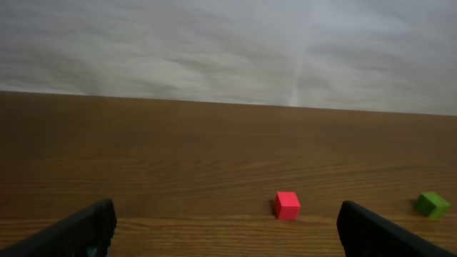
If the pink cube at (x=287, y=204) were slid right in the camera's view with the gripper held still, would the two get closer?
No.
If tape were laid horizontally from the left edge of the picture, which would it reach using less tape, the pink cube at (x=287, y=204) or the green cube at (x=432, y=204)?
The pink cube.
